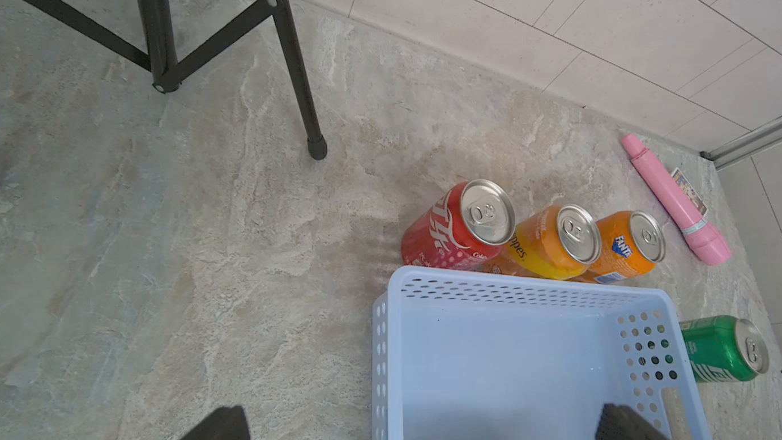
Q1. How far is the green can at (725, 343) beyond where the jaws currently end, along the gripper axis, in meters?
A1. about 0.225 meters

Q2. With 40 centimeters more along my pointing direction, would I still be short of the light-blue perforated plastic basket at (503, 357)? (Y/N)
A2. N

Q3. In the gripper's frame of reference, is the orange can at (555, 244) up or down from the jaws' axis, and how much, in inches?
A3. down 3.6 inches

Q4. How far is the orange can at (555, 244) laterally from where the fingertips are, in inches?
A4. right 4.5 inches

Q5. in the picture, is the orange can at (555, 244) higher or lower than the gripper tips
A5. higher

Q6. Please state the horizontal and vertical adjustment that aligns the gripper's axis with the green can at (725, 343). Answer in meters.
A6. right 0.311 meters, down 0.209 meters

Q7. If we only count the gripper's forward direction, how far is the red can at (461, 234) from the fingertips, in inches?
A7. about 7.5 inches

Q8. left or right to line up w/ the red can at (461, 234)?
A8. right

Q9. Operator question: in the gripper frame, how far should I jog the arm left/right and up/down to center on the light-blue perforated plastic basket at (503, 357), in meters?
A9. right 0.080 meters, down 0.218 meters

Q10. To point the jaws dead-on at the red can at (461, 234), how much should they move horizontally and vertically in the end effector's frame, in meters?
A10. right 0.028 meters, down 0.066 meters

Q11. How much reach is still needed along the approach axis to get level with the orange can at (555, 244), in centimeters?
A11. about 21.7 centimeters

